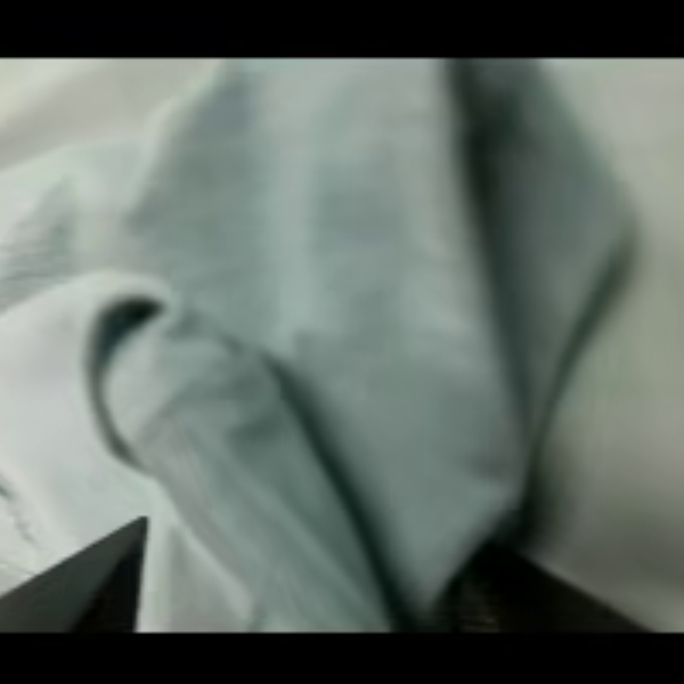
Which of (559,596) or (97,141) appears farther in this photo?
(97,141)

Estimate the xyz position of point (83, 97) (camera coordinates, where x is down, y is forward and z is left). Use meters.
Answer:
(-0.066, 0.211, 0.070)

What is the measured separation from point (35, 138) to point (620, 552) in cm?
19.1

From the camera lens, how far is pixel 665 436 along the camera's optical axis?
0.446 feet

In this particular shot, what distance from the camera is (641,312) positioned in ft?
0.43

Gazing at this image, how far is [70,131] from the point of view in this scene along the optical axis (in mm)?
218

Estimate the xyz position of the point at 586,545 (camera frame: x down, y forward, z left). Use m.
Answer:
(0.039, 0.150, -0.046)

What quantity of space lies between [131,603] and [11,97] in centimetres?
15.3

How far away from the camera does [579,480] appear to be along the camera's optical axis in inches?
5.71

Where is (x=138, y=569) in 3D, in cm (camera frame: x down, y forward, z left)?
(5.4, 17.9, 4.8)

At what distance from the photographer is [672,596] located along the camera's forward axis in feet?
0.48

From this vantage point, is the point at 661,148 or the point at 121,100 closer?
the point at 661,148

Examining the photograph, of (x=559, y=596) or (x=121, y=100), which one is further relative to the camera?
(x=121, y=100)

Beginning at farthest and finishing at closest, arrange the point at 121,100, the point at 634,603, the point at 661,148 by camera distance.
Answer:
the point at 121,100
the point at 634,603
the point at 661,148

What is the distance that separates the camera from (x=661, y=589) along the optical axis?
0.15 metres

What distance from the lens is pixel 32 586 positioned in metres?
0.14

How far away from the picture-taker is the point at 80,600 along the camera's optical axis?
0.14m

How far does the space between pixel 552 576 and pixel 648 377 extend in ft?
0.15

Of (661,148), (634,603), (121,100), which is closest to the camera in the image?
(661,148)

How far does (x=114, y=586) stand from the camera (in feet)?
0.53

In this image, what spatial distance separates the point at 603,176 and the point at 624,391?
0.04 m
